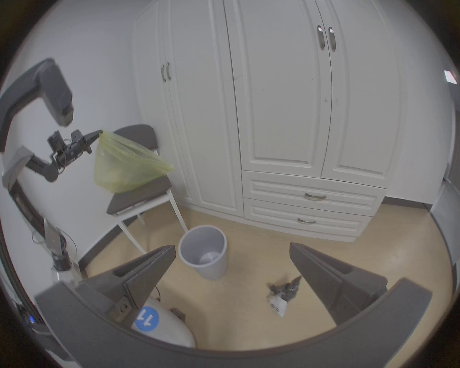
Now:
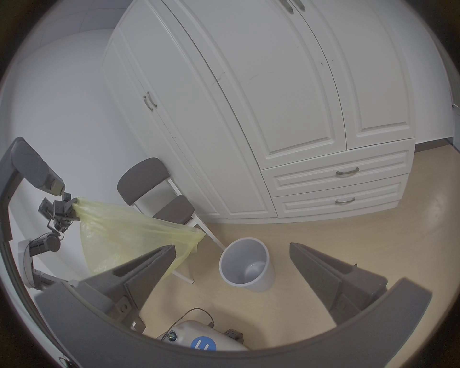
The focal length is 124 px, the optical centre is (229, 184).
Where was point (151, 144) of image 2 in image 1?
[150, 112]
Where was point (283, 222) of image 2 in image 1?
[247, 224]
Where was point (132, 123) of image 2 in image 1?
[141, 85]
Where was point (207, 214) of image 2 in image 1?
[181, 196]
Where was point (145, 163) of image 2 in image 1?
[138, 128]
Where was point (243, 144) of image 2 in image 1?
[234, 142]
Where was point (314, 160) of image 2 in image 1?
[290, 176]
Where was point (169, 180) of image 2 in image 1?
[155, 151]
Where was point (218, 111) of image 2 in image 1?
[223, 106]
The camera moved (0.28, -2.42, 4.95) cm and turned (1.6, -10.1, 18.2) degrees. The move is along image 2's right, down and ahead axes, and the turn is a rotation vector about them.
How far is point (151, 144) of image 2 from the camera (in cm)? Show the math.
Match in image 1: (150, 112)
Lens distortion: too large to triangulate
Depth by eye ≈ 76.8 cm
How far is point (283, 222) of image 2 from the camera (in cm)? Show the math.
Match in image 1: (247, 224)
Lens distortion: small
With the camera's turn undone = (247, 224) rotated by (-1.6, 10.1, -18.2) degrees = (283, 218)
Disparity in y = 218 - 222 = -4 px, too small to triangulate
Depth by eye ≈ 78.0 cm
